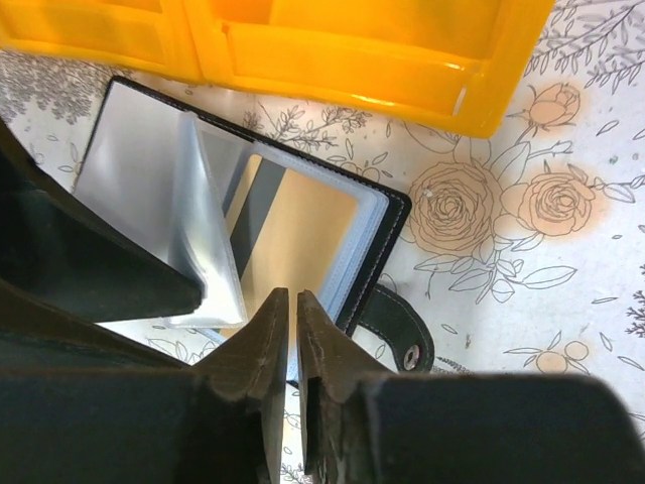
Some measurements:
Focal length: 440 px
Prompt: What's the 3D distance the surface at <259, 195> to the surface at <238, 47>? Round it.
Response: My estimate is 6 cm.

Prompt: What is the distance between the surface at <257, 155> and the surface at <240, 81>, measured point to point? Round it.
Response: roughly 4 cm

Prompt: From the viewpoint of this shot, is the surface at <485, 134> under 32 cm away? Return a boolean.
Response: true

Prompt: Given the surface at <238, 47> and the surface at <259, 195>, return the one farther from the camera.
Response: The surface at <259, 195> is the more distant one.

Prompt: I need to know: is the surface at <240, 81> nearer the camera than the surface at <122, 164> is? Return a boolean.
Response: true

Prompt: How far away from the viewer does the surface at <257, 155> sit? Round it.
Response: 20 cm or so.

